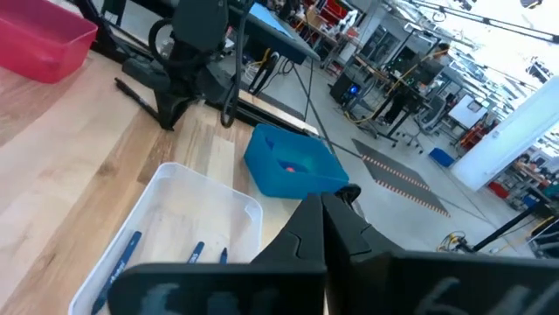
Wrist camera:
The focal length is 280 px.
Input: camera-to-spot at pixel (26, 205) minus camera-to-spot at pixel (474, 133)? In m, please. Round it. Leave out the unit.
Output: -4.8
